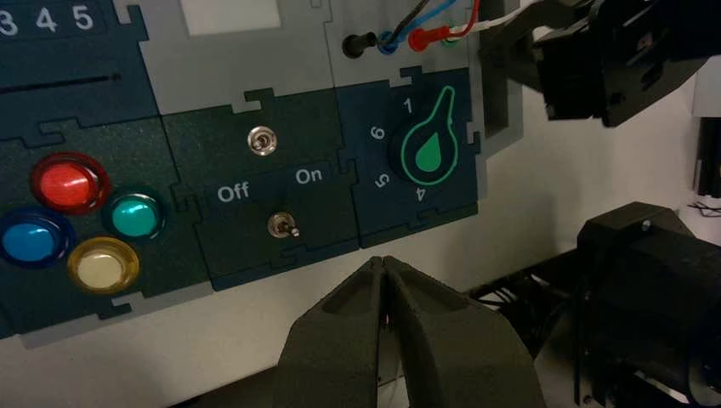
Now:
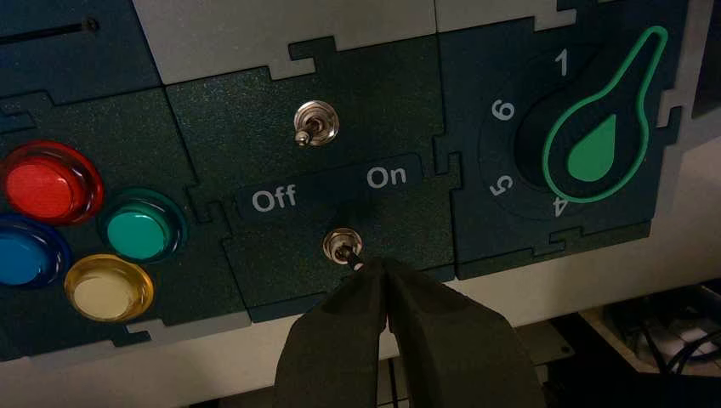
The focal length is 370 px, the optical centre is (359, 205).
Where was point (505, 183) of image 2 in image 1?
[384, 178]
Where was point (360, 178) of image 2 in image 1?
[292, 177]
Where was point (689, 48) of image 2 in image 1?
[474, 99]
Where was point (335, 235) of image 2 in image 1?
[276, 216]
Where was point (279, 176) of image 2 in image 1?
[237, 176]
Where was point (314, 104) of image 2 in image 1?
[261, 128]
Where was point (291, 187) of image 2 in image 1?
[245, 184]
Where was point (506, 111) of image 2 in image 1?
[379, 133]
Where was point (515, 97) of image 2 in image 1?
[384, 125]
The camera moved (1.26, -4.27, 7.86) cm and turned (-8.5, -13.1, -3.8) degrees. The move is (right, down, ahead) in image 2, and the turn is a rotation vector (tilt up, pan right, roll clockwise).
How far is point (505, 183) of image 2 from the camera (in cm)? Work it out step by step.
In image 1: (384, 178)
Lens distortion: small
Corrected for the turn = (384, 178) rotated by (8.5, 13.1, 3.8) degrees = (477, 124)
Parallax in y = 124 - 183 = -59 px
Pixels from centre = 124 - 205 = -81 px
Depth = (focal length × move down - pixels from centre × move ahead) / parallax = (370 × (-4.27) - (-81) × 7.86) / (-59) = (-1579.9 - (-636.66)) / (-59) = -943.24 / (-59) = 16.0 cm
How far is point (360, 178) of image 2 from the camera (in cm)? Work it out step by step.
In image 1: (292, 177)
Lens distortion: small
Corrected for the turn = (292, 177) rotated by (8.5, 13.1, 3.8) degrees = (381, 120)
Parallax in y = 120 - 178 = -58 px
Pixels from centre = 120 - 205 = -85 px
Depth = (focal length × move down - pixels from centre × move ahead) / parallax = (370 × (-4.27) - (-85) × 7.86) / (-58) = (-1579.9 - (-668.1)) / (-58) = -911.8 / (-58) = 15.7 cm
